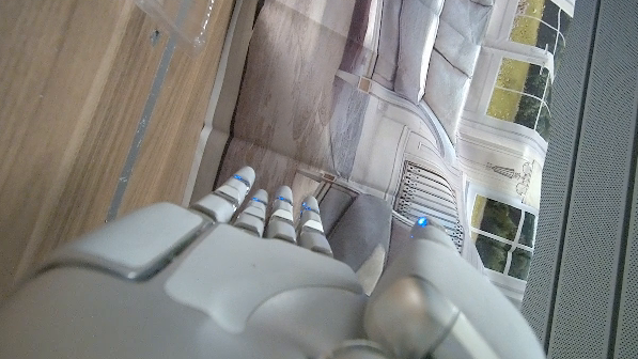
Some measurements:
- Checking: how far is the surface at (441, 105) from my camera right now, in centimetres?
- 59.8 centimetres.
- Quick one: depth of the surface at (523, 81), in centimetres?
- 62.7 centimetres.
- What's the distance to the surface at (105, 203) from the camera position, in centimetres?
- 24.5 centimetres.
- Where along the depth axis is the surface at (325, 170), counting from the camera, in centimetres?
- 45.3 centimetres.
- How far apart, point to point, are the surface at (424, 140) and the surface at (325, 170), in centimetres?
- 22.5 centimetres.
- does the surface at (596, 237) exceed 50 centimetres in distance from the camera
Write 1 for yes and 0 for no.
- 1
